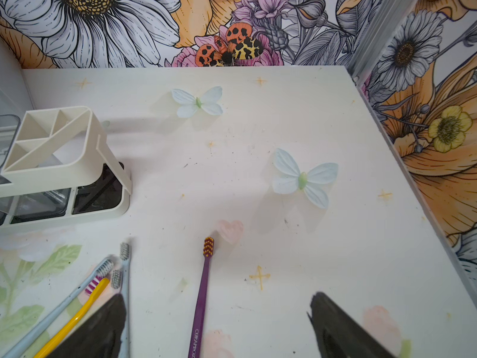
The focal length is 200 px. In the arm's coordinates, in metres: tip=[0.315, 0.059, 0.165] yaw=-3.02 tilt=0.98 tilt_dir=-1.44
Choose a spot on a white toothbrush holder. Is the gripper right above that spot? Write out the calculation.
White toothbrush holder: at (60, 173)
Spot straight below the gripper: (219, 306)
Error right in the image ≈ -0.156 m
Error up in the image ≈ 0.103 m
Image right, in the arm's axes = (cos(yaw), sin(yaw)) = (cos(-3.02), sin(-3.02)) = (-0.993, -0.121)
Image up, in the arm's axes = (-sin(yaw), cos(yaw)) = (0.121, -0.993)
Move = error right * image right + error up * image up = -0.156 * (-0.993, -0.121) + 0.103 * (0.121, -0.993) = (0.167, -0.083) m
Target = tip + move = (0.315, 0.059) + (0.167, -0.083) = (0.482, -0.024) m
Distance to move = sqrt(0.167^2 + (-0.083)^2) = 0.186 m
Lined up (within 0.02 m)? 0.186 >= 0.02, so no
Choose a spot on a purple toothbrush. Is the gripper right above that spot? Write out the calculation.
Purple toothbrush: at (203, 294)
Spot straight below the gripper: (219, 306)
Error right in the image ≈ -0.019 m
Error up in the image ≈ 0.011 m
Image right, in the arm's axes = (cos(yaw), sin(yaw)) = (cos(-3.02), sin(-3.02)) = (-0.993, -0.121)
Image up, in the arm's axes = (-sin(yaw), cos(yaw)) = (0.121, -0.993)
Move = error right * image right + error up * image up = -0.019 * (-0.993, -0.121) + 0.011 * (0.121, -0.993) = (0.020, -0.009) m
Target = tip + move = (0.315, 0.059) + (0.020, -0.009) = (0.335, 0.050) m
Distance to move = sqrt(0.020^2 + (-0.009)^2) = 0.022 m
Lined up (within 0.02 m)? 0.022 >= 0.02, so no
